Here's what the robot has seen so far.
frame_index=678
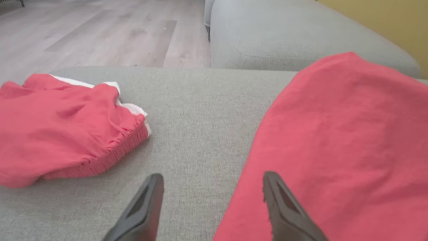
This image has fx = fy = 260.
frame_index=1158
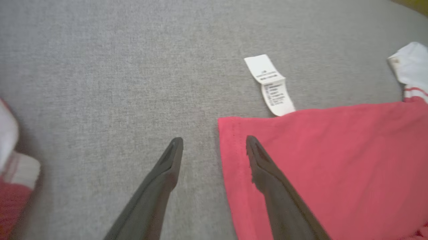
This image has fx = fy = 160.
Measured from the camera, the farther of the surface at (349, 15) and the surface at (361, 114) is the surface at (349, 15).
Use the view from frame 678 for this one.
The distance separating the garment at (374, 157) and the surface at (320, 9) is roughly one hundred ten centimetres.
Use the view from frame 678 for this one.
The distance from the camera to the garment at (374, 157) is twenty-four centimetres.
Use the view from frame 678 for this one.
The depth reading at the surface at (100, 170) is twenty-two centimetres.
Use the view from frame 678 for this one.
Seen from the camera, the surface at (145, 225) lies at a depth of eight centimetres.
